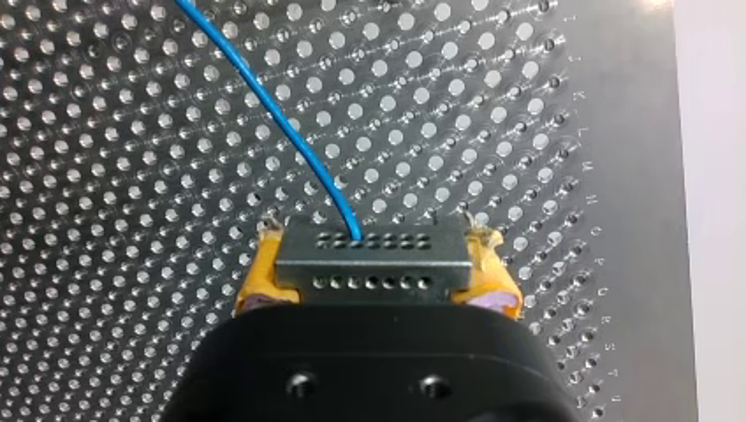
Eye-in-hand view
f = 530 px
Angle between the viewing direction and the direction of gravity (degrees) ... 22°
